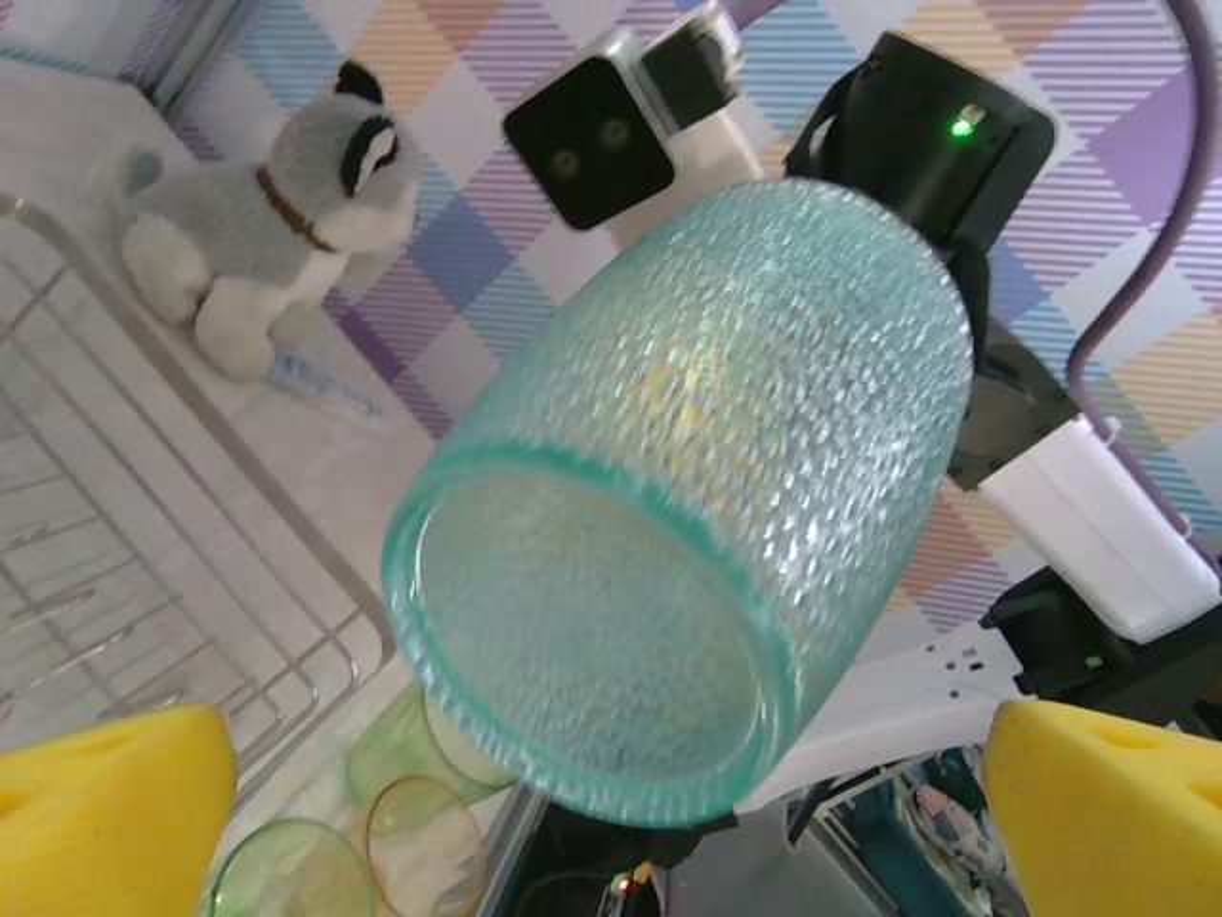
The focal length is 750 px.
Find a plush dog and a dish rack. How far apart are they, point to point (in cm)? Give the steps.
Plush dog: at (231, 243), depth ≈ 53.9 cm
Dish rack: at (163, 577), depth ≈ 43.6 cm
Difference in the image plane ≈ 22.6 cm
Depth difference = 53.9 − 43.6 = 10.3 cm
Straight-line distance = √(difference in the image plane² + depth difference²) = √(22.6² + 10.3²) = 24.8 cm
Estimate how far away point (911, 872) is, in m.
0.833
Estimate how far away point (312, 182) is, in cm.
52.1
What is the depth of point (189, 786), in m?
0.084
